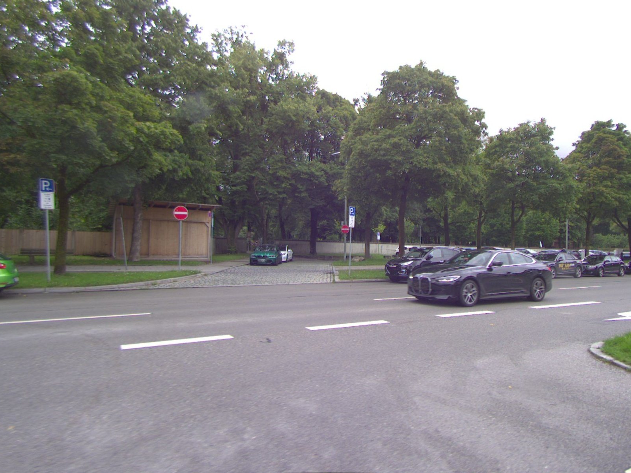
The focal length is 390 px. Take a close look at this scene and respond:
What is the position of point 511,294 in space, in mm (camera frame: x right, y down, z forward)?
(5431, 1542, 10503)

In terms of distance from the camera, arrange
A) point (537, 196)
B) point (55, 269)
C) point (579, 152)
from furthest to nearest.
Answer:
point (579, 152) → point (537, 196) → point (55, 269)

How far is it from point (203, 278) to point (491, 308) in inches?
456

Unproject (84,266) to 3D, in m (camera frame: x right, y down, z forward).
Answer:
(-10.45, 1.32, 18.15)

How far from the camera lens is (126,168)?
1525 centimetres

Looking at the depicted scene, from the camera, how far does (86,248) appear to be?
30.5 m

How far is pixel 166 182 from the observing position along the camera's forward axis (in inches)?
894

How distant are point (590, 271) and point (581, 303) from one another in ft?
59.2

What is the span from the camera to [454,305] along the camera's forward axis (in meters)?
9.31

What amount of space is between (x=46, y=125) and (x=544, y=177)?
2445 centimetres

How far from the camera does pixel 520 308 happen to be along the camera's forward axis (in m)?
8.99

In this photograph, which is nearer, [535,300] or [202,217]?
[535,300]

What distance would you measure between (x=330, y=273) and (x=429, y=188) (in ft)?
25.4

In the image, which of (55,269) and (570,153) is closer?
(55,269)

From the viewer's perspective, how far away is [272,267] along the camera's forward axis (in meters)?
22.1

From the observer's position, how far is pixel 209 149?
81.4ft

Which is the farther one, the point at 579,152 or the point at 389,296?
the point at 579,152

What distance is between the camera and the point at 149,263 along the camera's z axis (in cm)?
2140

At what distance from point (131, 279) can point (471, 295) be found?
11642 mm

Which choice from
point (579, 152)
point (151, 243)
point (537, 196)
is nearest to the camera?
point (537, 196)

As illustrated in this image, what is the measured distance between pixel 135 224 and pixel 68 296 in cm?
1208

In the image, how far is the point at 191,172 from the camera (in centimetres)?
2153

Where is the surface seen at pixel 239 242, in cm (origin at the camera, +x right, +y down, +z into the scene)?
(-875, 64, 4547)
